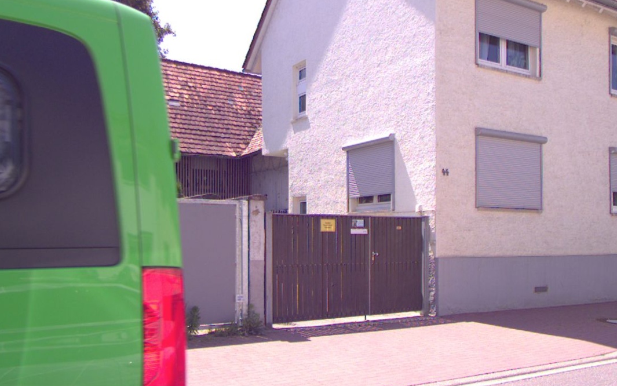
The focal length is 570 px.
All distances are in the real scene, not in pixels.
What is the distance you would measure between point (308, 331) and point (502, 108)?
6.43 meters

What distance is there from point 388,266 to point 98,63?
8.94m

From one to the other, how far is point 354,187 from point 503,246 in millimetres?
3331

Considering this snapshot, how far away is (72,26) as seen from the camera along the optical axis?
1903 mm

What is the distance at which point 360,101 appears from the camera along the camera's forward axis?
12.8 m

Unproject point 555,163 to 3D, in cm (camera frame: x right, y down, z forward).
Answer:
(543, -62, 1288)

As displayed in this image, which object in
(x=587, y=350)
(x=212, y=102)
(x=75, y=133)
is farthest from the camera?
(x=587, y=350)

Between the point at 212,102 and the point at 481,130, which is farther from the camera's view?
the point at 481,130

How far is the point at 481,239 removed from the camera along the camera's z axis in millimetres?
11483

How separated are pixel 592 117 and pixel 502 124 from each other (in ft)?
10.4

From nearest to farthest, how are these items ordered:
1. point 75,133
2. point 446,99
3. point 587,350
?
point 75,133, point 587,350, point 446,99

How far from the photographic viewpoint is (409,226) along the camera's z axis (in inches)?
424

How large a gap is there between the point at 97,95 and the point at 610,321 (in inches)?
394

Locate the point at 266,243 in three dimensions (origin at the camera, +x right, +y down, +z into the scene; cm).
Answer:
(-16, 18, 214)

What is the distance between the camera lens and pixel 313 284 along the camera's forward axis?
9.46m

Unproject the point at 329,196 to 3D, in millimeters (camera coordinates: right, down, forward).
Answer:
(482, 96, 13608)

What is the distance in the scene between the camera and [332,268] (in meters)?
9.77

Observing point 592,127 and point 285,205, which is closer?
point 285,205

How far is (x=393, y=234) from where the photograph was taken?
10.5 meters

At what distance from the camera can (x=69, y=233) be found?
1.78 metres

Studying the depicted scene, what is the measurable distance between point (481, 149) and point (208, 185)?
1029cm

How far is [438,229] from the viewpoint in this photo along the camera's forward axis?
10.9 metres
